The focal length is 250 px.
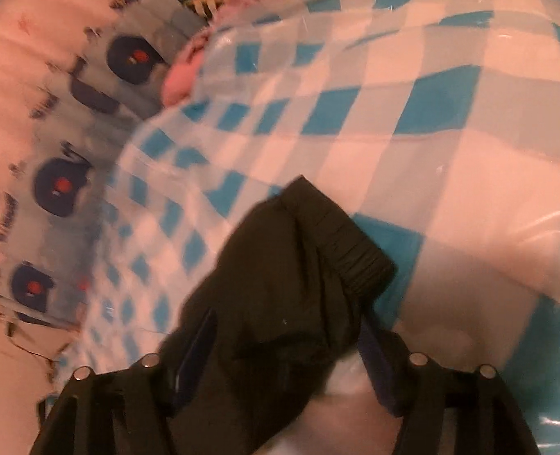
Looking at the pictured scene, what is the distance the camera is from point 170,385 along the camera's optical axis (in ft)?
0.23

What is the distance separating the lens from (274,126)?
285mm

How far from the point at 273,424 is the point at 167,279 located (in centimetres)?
26.6

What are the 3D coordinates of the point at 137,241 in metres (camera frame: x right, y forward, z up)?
(-0.268, 0.425, -0.022)

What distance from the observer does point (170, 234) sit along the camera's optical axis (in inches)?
14.66

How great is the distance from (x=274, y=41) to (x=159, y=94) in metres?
0.57

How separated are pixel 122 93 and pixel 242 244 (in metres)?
0.79

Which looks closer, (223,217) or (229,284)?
(229,284)

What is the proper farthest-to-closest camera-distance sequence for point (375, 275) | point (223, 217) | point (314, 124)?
point (223, 217) → point (314, 124) → point (375, 275)

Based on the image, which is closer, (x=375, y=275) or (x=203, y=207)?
(x=375, y=275)

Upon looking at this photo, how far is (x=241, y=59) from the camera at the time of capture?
0.38 metres

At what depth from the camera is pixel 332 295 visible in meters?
0.13

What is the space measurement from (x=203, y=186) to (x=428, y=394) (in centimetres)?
34.4

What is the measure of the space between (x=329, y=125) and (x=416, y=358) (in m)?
0.19

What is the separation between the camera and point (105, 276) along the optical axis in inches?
20.11

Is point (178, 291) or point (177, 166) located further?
point (177, 166)

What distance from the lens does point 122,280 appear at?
17.13 inches

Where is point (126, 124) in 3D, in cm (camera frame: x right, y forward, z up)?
(-47.5, 64.1, 33.2)

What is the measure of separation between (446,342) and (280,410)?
4.38 inches

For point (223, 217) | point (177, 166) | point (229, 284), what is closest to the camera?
point (229, 284)

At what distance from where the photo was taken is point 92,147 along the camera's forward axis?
2.131 feet

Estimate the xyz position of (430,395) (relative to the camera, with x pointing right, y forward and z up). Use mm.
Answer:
(48, 57, -53)

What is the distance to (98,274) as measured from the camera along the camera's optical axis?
1.776 feet
